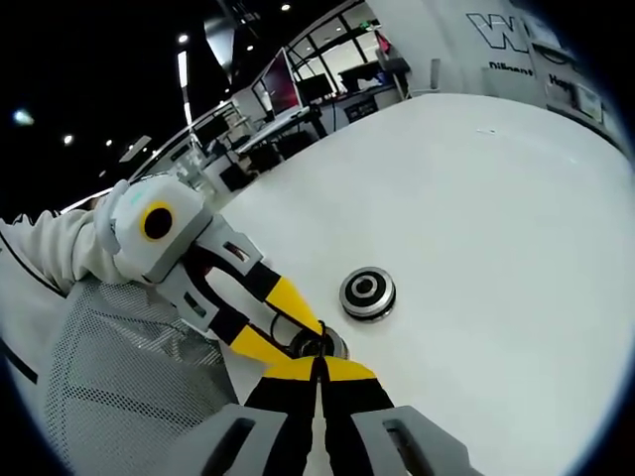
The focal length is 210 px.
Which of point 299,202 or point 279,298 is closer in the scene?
point 279,298

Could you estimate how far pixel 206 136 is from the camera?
2.498m

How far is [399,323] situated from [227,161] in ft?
11.501

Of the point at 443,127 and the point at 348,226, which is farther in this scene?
the point at 443,127

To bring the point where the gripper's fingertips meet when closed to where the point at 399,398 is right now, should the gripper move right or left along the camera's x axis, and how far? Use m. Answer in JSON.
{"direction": "right", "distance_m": 0.046}

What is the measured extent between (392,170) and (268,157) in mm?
2958

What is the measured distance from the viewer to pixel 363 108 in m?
1.694

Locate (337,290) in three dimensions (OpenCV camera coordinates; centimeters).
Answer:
(1.6, 3.3, 18.4)

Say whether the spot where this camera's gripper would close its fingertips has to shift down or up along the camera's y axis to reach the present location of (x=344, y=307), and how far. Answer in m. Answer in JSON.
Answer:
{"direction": "up", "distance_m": 0.021}

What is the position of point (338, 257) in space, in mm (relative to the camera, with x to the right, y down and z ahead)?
(19, 4, 212)

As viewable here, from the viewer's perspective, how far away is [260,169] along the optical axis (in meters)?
2.941

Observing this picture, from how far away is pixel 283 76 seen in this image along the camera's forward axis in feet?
1.639

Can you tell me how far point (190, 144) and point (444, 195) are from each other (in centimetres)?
497.2

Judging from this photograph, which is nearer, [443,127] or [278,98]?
[443,127]

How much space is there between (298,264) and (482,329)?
189 millimetres

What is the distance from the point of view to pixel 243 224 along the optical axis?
14.70 inches

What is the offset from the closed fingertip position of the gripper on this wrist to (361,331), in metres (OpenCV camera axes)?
(0.027, -0.003, 0.022)

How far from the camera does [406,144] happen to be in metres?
0.343

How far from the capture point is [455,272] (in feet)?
0.473

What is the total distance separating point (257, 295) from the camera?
0.450ft

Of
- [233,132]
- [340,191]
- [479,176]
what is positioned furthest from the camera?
[233,132]

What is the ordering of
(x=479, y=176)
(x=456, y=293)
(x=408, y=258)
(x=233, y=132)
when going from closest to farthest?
(x=456, y=293) < (x=408, y=258) < (x=479, y=176) < (x=233, y=132)

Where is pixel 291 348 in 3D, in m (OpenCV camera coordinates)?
(-0.021, 0.070, 0.142)

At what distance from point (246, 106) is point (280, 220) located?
4643 mm

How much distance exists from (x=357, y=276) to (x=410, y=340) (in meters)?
0.064

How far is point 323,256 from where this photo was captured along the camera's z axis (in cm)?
22.2

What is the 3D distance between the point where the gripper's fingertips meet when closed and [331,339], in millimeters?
9
